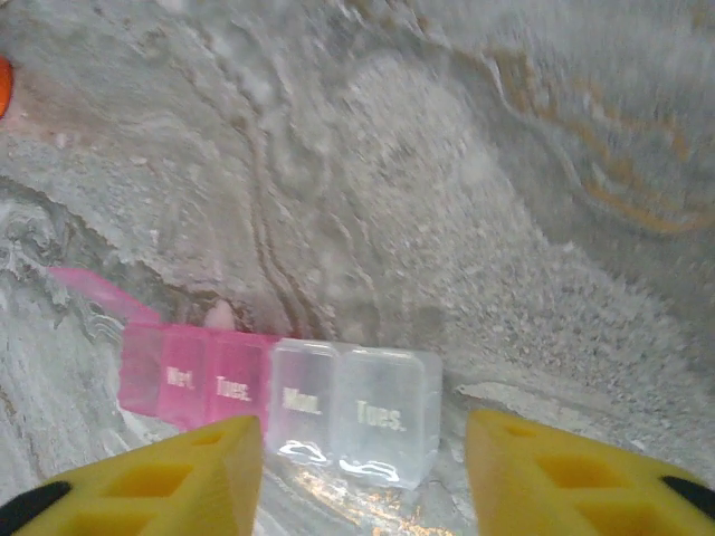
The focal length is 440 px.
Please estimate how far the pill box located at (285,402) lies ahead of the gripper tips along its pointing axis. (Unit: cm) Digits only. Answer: 4.6
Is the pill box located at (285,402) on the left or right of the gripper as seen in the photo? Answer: left
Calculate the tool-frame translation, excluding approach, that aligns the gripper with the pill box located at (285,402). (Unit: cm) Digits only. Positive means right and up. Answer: (-2.6, -3.3)
